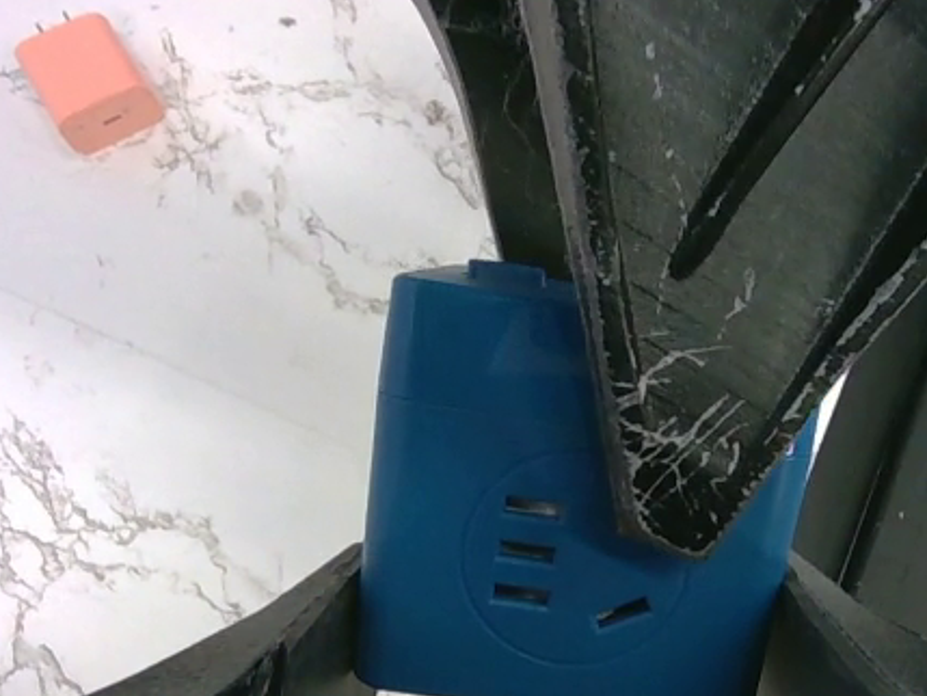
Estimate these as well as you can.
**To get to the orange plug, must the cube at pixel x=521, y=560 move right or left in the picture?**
left

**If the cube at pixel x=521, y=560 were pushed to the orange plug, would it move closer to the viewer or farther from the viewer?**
farther

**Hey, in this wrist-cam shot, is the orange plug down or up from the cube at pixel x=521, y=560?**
up

